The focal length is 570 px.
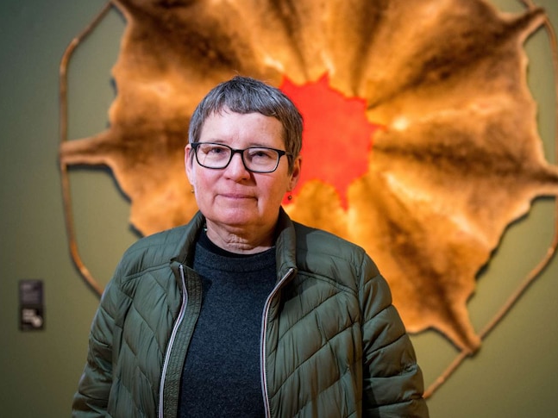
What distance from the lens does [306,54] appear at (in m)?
1.58

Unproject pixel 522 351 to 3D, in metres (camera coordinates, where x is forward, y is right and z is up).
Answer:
(1.60, 0.70, -0.41)

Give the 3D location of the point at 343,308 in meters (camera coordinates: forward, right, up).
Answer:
(0.90, 0.10, -0.16)

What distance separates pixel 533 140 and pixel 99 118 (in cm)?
121

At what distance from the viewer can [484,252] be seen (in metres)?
1.57

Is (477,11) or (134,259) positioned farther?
(477,11)

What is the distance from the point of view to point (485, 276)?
5.24 ft

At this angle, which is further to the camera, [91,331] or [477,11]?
[477,11]

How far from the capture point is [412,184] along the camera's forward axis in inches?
61.9

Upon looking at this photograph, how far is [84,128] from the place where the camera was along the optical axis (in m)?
1.61

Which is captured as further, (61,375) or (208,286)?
(61,375)

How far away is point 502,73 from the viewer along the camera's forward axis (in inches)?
61.5

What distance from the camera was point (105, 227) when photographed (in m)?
1.62

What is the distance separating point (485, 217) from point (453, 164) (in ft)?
0.57

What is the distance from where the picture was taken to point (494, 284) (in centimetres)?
160

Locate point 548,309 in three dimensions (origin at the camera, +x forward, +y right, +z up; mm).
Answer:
(1603, 775, -290)

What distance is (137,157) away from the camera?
5.19 feet

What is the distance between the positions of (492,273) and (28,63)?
4.71 ft

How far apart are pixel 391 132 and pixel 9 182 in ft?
3.52

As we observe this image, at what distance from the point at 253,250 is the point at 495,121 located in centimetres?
93

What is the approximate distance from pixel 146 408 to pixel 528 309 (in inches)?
45.9
